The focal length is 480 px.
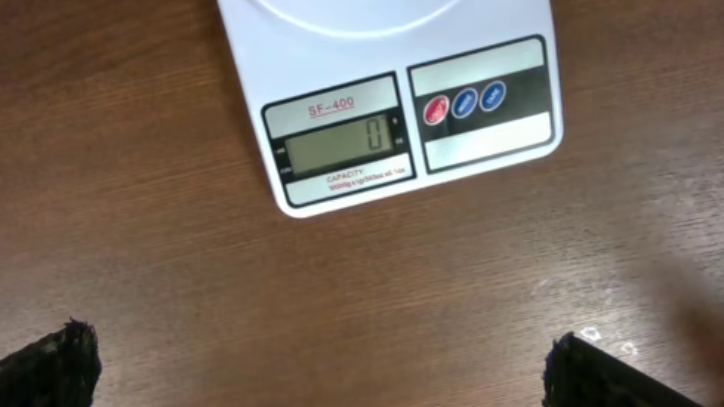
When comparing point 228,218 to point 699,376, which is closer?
point 228,218

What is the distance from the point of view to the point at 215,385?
0.28m

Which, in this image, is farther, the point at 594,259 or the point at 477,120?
the point at 594,259

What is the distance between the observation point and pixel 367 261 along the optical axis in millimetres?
276

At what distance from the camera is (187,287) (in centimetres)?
27.1

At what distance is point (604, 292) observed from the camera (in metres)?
0.29

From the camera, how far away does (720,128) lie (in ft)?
0.91

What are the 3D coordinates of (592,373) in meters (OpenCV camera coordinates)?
(0.041, 0.030, 0.088)

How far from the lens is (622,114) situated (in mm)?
270

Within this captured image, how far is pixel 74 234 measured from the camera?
259mm

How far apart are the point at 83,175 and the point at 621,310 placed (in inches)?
12.54

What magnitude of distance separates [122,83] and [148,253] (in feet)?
0.31

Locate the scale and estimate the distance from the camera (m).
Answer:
(373,114), 0.238 m

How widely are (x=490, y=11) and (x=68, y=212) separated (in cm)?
24.5

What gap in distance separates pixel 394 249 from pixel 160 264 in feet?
0.44

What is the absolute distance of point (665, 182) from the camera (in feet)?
0.92

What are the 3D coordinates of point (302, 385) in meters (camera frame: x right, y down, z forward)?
(-0.036, 0.109, 0.290)
